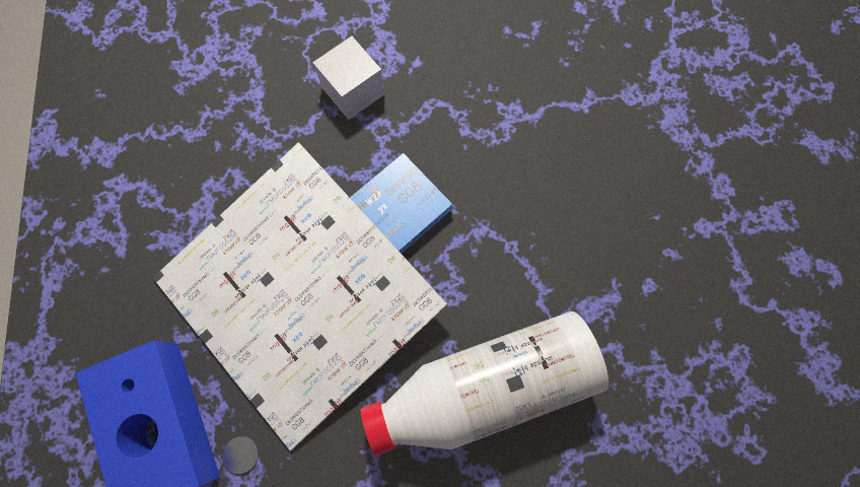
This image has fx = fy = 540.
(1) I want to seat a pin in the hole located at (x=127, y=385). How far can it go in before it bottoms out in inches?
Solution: 0.4
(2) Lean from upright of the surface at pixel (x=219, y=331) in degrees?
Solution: 80
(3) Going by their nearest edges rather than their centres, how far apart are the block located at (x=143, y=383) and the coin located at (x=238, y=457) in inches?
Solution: 0.2
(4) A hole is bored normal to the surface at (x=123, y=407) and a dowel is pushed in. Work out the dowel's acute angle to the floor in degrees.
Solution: 90
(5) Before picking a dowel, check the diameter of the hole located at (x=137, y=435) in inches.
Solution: 1.0
